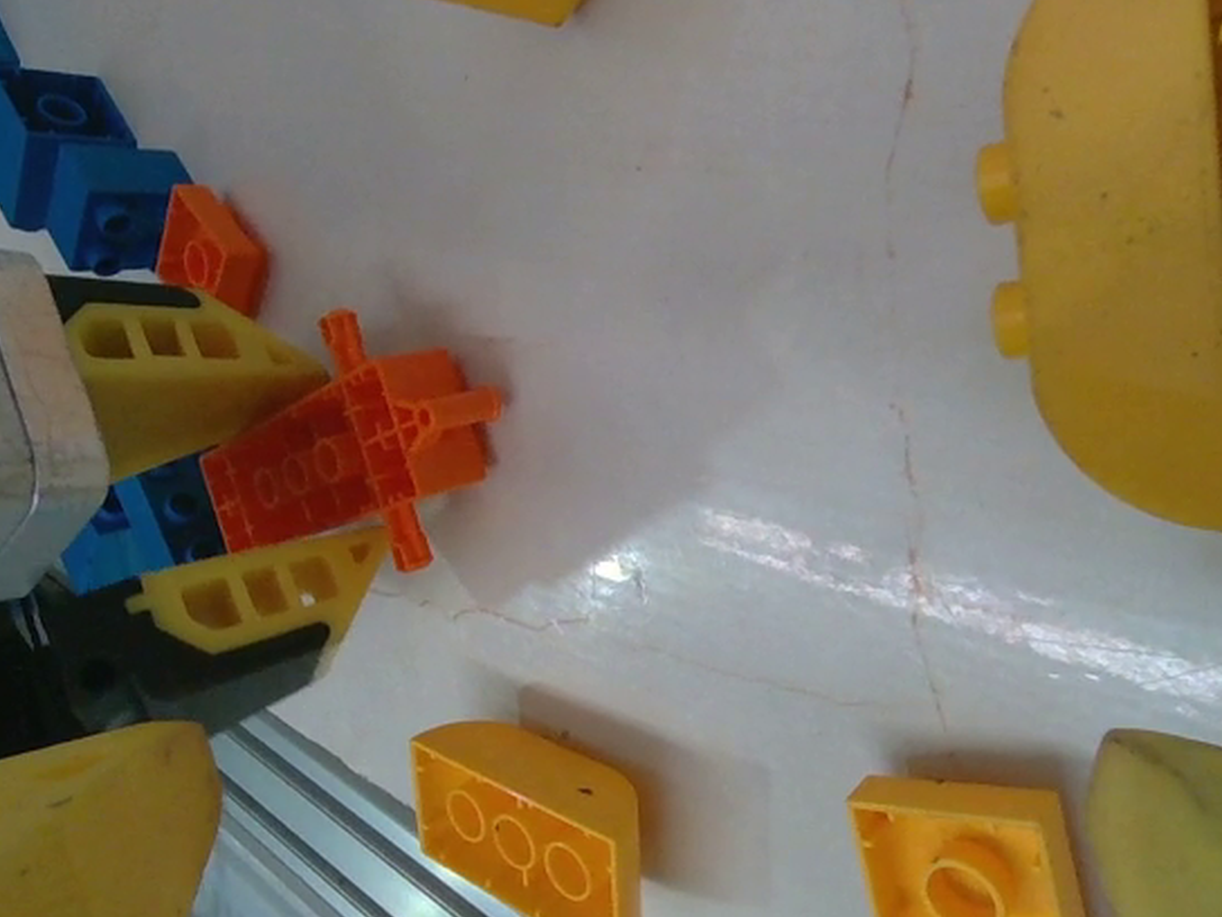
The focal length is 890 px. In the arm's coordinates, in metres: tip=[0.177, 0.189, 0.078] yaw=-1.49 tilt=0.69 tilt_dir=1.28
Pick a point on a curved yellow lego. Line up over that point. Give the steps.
Curved yellow lego: pixel (1122, 185)
Going straight down, the gripper lands at: (903, 583)
Offset right in the picture ≈ 0.032 m
Offset up in the picture ≈ 0.061 m
Picture right, in the arm's axes = (cos(yaw), sin(yaw)) = (cos(-1.49), sin(-1.49)) = (0.081, -0.997)
Picture up, in the arm's axes = (-sin(yaw), cos(yaw)) = (0.997, 0.081)
Move = offset right · picture right + offset up · picture up = 0.032 · (0.081, -0.997) + 0.061 · (0.997, 0.081) = (0.063, -0.027) m
Goal = tip + move = (0.177, 0.189) + (0.063, -0.027) = (0.240, 0.162) m
Distance to move = √(0.063² + (-0.027)²) = 0.069 m
Already lined up (within 0.02 m)? 0.069 ≥ 0.02, so no
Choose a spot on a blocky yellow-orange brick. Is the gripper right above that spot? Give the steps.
Blocky yellow-orange brick: pixel (971, 879)
Going straight down, the gripper lands at: (903, 583)
Offset right in the picture ≈ 0.018 m
Offset up in the picture ≈ -0.044 m
Picture right, in the arm's axes = (cos(yaw), sin(yaw)) = (cos(-1.49), sin(-1.49)) = (0.081, -0.997)
Picture up, in the arm's axes = (-sin(yaw), cos(yaw)) = (0.997, 0.081)
Move = offset right · picture right + offset up · picture up = 0.018 · (0.081, -0.997) + (-0.044) · (0.997, 0.081) = (-0.042, -0.022) m
Goal = tip + move = (0.177, 0.189) + (-0.042, -0.022) = (0.135, 0.167) m
Distance to move = √((-0.042)² + (-0.022)²) = 0.047 m
Lined up (within 0.02 m)? 0.047 ≥ 0.02, so no
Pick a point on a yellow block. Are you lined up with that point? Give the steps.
Yellow block: pixel (522, 814)
Going straight down, the gripper lands at: (903, 583)
Offset right in the picture ≈ -0.074 m
Offset up in the picture ≈ -0.065 m
Picture right, in the arm's axes = (cos(yaw), sin(yaw)) = (cos(-1.49), sin(-1.49)) = (0.081, -0.997)
Picture up, in the arm's axes = (-sin(yaw), cos(yaw)) = (0.997, 0.081)
Move = offset right · picture right + offset up · picture up = -0.074 · (0.081, -0.997) + (-0.065) · (0.997, 0.081) = (-0.071, 0.069) m
Goal = tip + move = (0.177, 0.189) + (-0.071, 0.069) = (0.106, 0.258) m
Distance to move = √((-0.071)² + 0.069²) = 0.099 m
Lined up (within 0.02 m)? 0.099 ≥ 0.02, so no
